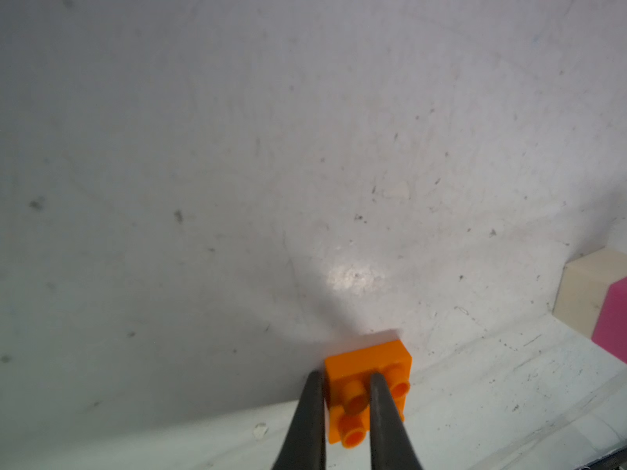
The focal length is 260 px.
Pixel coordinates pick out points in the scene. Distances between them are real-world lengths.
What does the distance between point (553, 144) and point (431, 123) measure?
0.053 m

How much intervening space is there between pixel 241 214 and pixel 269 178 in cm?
1.1

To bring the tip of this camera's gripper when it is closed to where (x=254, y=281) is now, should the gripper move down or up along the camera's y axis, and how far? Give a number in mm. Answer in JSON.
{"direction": "up", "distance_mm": 39}

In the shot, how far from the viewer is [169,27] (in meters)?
0.054

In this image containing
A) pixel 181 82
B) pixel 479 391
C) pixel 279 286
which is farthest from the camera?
pixel 479 391

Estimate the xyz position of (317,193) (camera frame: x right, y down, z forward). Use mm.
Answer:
(2, -10, 71)

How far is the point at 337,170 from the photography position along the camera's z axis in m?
0.070

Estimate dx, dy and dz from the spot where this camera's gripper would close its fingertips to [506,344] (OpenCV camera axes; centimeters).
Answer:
(8.4, 0.1, 2.8)

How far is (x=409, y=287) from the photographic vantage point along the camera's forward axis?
9.2 centimetres

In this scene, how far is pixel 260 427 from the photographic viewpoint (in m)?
0.098

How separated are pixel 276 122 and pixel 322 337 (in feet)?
0.211

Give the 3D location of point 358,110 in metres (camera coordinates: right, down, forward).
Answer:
(0.012, -0.029, 0.065)

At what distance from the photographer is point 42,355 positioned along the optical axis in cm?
7.1

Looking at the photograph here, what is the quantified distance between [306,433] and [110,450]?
0.196 ft

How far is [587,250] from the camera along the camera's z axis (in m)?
0.111

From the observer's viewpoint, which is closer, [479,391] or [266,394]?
[266,394]

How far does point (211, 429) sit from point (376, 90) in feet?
0.359

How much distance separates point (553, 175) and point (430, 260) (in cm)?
5.7

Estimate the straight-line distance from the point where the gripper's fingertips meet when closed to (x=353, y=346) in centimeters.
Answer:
1.3

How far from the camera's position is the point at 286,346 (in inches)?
3.45

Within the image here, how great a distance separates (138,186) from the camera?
62 mm

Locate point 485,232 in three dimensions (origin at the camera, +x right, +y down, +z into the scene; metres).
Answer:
(0.065, -0.001, 0.090)

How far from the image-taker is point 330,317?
0.288 feet

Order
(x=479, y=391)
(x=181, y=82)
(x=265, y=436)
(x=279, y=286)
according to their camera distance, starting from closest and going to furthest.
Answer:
(x=181, y=82), (x=279, y=286), (x=265, y=436), (x=479, y=391)

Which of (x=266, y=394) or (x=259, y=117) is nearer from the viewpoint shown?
(x=259, y=117)

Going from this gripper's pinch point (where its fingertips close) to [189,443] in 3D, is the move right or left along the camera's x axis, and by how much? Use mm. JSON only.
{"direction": "left", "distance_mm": 54}

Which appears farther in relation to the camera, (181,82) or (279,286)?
(279,286)
